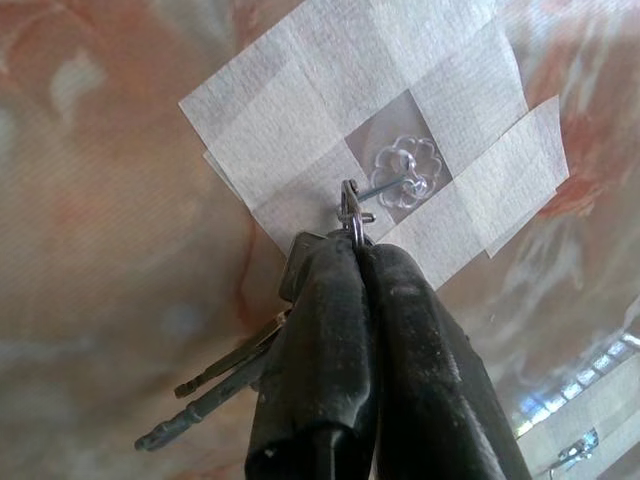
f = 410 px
**Tell me the distance from the viewpoint to the surface at column 158, row 177.**
9.6 centimetres

**Tell me the distance from the viewpoint to the surface at column 583, row 428.**
20.4 centimetres

**Tell me the distance from the viewpoint to the surface at column 304, row 255.**
11.4 centimetres

**Tell me the distance from the viewpoint to the surface at column 355, row 110.**
10.7 centimetres

